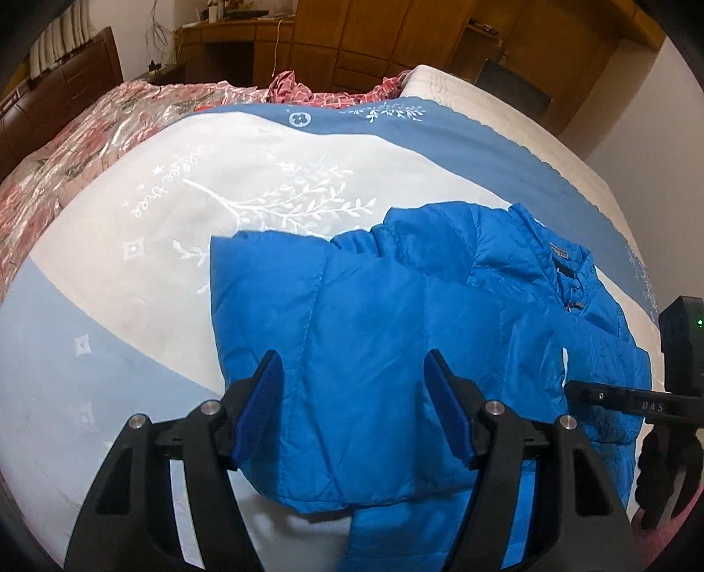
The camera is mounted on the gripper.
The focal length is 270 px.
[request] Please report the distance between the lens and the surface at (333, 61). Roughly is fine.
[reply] Looks like 1.40 m.
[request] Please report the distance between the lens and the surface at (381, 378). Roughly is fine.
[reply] Looks like 0.14 m.
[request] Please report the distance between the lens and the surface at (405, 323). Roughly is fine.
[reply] Looks like 0.16 m.
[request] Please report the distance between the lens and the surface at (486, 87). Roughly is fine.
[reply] Looks like 1.01 m.
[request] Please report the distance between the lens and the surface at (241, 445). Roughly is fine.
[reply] Looks like 0.06 m.
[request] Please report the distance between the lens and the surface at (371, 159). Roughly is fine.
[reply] Looks like 0.30 m.
